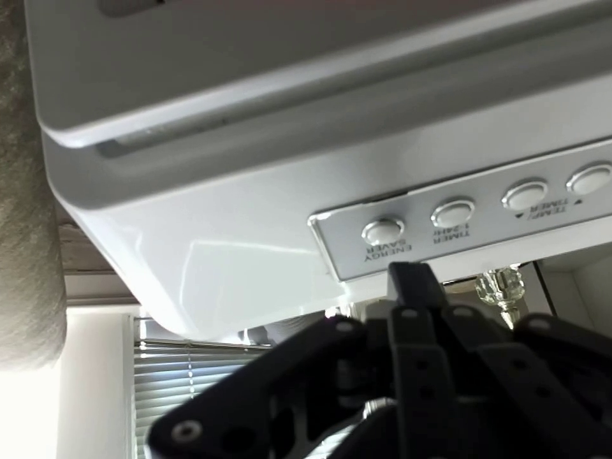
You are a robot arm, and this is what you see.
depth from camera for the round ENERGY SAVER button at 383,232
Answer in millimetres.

I'd estimate 168 mm.

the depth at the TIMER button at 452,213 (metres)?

Its depth is about 0.164 m.

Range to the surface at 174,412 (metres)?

Its depth is about 0.092 m.

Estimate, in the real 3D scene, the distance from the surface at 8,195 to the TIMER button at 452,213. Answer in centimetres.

Around 37.3 cm, point to point.

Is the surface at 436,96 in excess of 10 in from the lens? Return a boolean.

False

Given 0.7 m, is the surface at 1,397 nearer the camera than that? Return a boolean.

False

